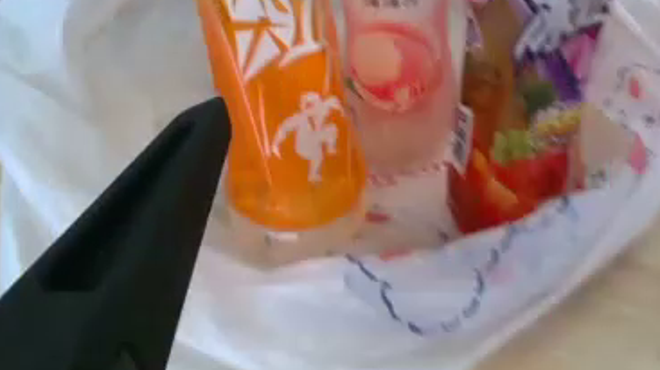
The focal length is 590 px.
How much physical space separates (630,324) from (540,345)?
38mm

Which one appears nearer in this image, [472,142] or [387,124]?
[472,142]

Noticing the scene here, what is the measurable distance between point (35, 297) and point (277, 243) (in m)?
0.182

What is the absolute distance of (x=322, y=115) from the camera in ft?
0.773

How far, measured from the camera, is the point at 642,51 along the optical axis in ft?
0.836

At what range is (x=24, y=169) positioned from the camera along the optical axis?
23.3 cm

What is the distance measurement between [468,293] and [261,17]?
118mm

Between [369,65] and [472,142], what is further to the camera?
[369,65]

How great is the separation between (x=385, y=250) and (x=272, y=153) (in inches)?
2.78

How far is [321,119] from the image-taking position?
236 millimetres

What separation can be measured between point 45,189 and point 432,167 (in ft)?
0.563

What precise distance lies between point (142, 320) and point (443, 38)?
0.742 feet

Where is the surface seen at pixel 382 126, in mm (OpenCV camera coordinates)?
(28, -30, 304)

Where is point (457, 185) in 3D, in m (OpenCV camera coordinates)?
(0.057, 0.000, 0.257)

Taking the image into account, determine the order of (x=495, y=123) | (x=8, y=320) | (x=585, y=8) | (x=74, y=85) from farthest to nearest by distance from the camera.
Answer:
1. (x=74, y=85)
2. (x=495, y=123)
3. (x=585, y=8)
4. (x=8, y=320)

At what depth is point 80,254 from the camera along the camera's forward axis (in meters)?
0.090

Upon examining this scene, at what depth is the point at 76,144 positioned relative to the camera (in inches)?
10.35

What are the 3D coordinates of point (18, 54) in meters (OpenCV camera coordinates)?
(-0.117, -0.051, 0.245)

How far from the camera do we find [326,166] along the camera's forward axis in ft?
0.811

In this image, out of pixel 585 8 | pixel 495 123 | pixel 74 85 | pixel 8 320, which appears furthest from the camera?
pixel 74 85

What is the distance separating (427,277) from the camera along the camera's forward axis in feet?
0.714

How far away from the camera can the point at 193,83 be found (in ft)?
1.143
